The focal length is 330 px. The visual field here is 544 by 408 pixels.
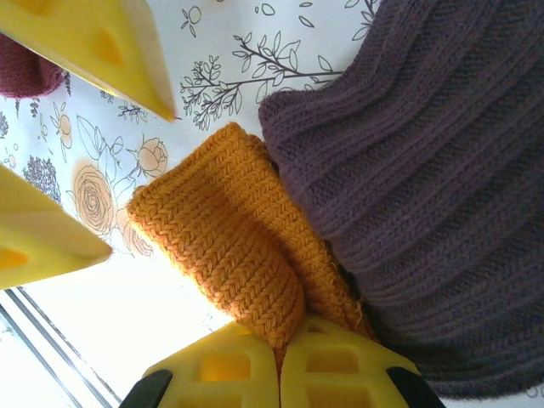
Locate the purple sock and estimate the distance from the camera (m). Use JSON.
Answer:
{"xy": [425, 170], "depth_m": 0.065}

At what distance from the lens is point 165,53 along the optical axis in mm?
125

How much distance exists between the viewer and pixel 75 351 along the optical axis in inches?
8.63

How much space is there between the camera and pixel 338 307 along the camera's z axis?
0.264ft

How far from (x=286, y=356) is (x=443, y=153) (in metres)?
0.051

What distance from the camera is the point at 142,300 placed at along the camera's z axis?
16.4 centimetres

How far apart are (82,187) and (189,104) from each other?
0.303 ft

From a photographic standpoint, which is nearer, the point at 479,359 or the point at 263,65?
the point at 479,359

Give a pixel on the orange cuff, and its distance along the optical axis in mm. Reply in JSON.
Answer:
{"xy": [220, 247], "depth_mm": 77}

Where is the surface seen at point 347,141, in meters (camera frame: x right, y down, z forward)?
(0.016, -0.013, 0.071)

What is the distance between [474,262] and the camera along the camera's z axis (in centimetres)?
6.1

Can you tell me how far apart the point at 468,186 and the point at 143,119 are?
124mm

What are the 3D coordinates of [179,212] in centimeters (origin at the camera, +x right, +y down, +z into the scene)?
(-2.3, 0.2, 7.9)

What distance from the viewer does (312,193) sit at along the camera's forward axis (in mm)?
73

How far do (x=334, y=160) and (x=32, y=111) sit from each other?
20.2 centimetres

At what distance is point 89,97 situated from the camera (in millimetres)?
158

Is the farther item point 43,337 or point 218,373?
point 43,337

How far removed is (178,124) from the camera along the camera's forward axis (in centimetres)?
12.8

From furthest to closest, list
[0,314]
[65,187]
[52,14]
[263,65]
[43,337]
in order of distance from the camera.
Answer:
[0,314]
[43,337]
[65,187]
[263,65]
[52,14]
